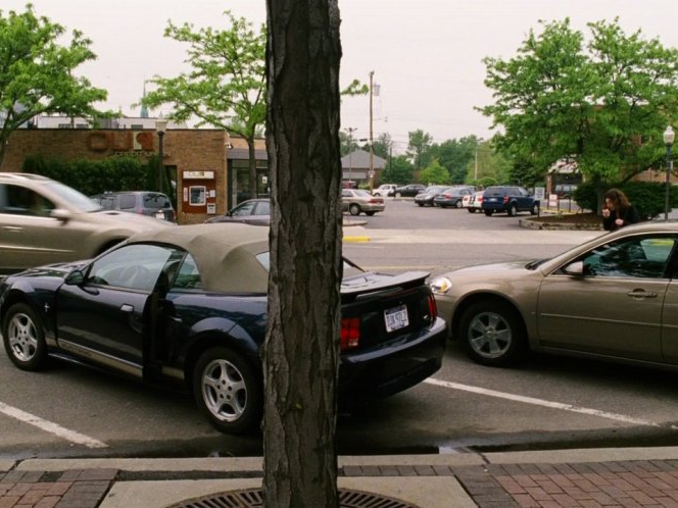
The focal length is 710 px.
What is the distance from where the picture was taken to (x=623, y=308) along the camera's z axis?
6117 mm

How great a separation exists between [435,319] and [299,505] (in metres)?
3.22

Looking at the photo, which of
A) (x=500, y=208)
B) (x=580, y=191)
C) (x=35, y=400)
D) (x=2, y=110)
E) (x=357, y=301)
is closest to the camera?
(x=357, y=301)

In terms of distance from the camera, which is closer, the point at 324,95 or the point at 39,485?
the point at 324,95

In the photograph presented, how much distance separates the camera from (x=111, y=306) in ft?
18.8

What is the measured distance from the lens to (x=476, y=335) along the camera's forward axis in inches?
281

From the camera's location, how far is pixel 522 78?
3111cm

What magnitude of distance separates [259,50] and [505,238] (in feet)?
42.5

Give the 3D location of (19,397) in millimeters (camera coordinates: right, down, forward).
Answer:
(-2666, 1198, 5944)

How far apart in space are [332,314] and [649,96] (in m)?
30.5

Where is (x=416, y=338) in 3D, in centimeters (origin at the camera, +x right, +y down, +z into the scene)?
(59, 64, 546)

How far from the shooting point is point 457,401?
5.99m

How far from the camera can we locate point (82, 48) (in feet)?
97.9

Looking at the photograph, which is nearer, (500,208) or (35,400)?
(35,400)

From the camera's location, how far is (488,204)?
41865 mm

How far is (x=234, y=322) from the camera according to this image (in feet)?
16.3

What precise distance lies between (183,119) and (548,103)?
15.7 metres

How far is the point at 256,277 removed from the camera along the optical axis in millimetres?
5327

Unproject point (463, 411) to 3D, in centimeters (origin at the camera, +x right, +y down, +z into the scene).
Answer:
(100, 127, 575)

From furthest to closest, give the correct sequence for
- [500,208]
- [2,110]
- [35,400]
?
[500,208]
[2,110]
[35,400]

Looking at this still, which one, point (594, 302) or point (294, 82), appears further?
point (594, 302)

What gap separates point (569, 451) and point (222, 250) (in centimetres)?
287

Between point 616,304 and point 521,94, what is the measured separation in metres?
27.1
